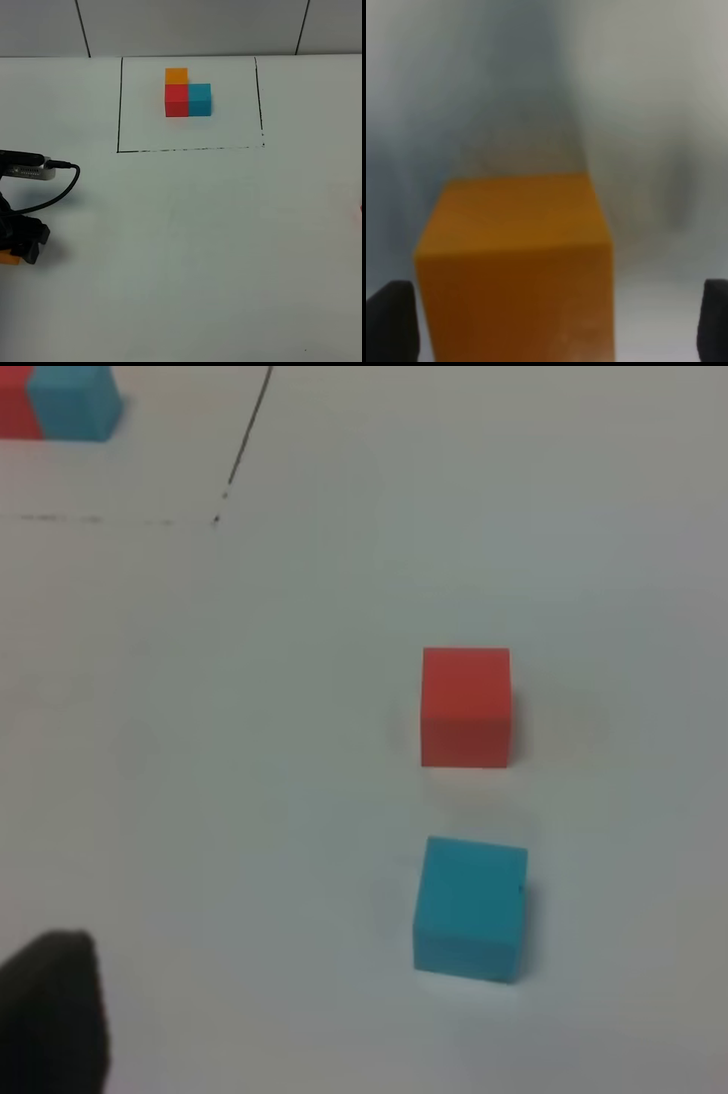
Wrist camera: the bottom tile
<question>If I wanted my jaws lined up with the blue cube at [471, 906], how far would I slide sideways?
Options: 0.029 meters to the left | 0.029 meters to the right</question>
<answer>0.029 meters to the right</answer>
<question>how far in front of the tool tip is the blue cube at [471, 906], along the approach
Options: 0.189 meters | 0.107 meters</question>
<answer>0.189 meters</answer>
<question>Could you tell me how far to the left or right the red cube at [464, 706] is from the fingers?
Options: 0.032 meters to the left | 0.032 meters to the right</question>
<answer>0.032 meters to the right</answer>
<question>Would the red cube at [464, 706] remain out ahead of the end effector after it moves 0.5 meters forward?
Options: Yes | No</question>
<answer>No</answer>
